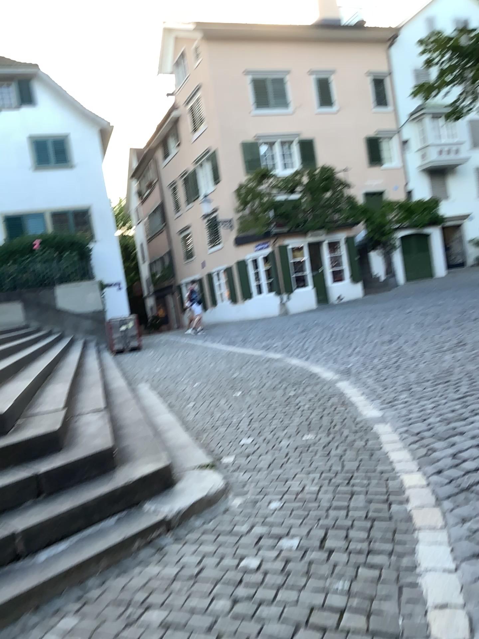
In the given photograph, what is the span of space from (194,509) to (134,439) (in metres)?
1.22

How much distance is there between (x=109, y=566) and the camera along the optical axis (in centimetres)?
260

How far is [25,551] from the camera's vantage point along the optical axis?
2637 millimetres

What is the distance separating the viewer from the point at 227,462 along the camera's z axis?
3951 millimetres

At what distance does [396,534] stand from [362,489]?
22.8 inches

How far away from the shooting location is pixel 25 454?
3361 mm

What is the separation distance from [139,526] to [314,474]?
1.22 metres

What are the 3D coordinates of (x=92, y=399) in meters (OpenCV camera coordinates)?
(-1.36, 0.81, 4.98)

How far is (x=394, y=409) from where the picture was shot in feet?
15.5

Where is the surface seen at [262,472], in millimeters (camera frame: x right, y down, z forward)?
(163, 1096, 3674)

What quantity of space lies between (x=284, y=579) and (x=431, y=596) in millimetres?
600

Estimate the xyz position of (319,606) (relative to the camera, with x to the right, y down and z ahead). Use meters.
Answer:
(0.32, 1.15, 2.09)

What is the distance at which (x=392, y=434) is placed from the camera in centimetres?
410

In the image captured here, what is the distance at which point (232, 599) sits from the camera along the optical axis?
7.25ft

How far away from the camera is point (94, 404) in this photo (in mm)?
4832

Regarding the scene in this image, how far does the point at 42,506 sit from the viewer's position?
2.89 meters
